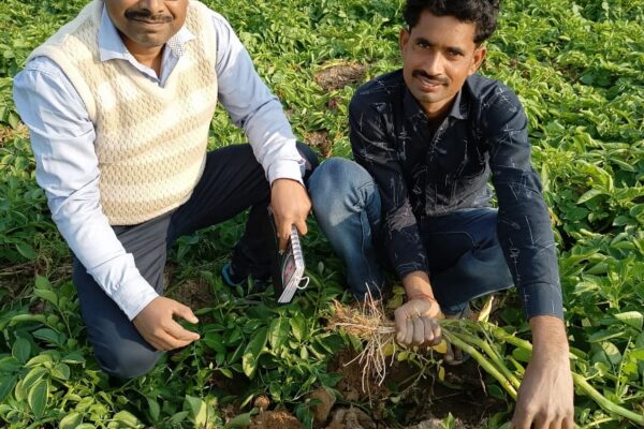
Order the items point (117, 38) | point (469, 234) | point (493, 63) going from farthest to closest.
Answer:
1. point (493, 63)
2. point (469, 234)
3. point (117, 38)

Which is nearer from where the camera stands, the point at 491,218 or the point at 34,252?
the point at 491,218

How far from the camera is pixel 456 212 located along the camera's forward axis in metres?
2.40

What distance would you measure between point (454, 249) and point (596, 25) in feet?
8.91

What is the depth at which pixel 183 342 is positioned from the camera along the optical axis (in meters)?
2.03

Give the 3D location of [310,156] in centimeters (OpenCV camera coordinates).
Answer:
(-4, -22, 256)

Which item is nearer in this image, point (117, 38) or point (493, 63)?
point (117, 38)

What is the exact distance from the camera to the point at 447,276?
7.82ft

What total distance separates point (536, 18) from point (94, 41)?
11.1 feet

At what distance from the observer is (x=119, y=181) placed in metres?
2.18

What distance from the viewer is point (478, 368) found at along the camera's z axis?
7.49 feet

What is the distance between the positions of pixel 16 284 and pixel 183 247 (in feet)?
2.15

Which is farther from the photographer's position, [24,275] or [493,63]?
[493,63]

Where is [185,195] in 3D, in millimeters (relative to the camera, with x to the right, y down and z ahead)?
(-476, -65, 2389)

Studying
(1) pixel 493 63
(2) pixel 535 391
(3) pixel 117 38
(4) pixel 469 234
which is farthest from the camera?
(1) pixel 493 63

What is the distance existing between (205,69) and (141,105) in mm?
262

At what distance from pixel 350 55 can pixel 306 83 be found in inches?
17.9

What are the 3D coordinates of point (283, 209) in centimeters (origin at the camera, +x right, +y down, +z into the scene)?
(-12, -2, 220)

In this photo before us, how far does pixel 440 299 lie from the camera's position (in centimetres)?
242

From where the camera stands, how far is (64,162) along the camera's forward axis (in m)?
2.00

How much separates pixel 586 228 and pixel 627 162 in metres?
0.51

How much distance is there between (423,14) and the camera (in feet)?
6.72

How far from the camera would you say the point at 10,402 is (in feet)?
6.73
